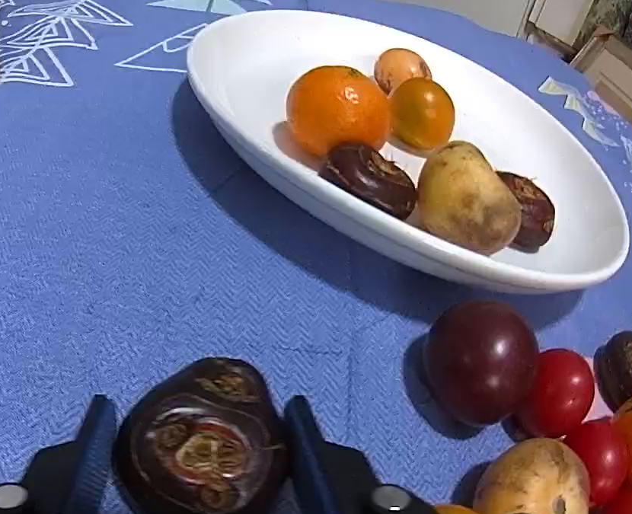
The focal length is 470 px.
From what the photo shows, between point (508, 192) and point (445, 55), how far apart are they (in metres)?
0.204

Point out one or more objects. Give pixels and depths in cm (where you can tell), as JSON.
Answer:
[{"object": "white dish", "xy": [357, 44], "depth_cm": 31.2}, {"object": "dark water chestnut", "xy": [202, 448]}]

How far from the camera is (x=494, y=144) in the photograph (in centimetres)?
29.6

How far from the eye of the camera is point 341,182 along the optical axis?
0.549 ft

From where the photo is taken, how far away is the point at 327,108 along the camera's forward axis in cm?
18.7

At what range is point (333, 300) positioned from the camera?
0.167 m

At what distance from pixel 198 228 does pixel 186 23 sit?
0.728 feet

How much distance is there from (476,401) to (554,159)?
0.220 metres

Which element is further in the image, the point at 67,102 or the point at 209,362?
the point at 67,102

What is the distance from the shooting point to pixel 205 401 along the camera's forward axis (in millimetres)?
102

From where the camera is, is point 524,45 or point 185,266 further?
point 524,45

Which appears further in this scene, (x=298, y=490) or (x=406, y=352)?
(x=406, y=352)

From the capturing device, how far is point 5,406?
0.339 ft

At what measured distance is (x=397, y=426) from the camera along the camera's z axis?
140 millimetres

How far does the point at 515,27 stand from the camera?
1.340 m

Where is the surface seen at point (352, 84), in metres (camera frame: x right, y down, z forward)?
(0.019, -0.073, 0.191)

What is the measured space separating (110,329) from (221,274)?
4.4 centimetres

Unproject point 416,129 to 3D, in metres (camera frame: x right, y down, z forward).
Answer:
(0.054, -0.065, 0.233)
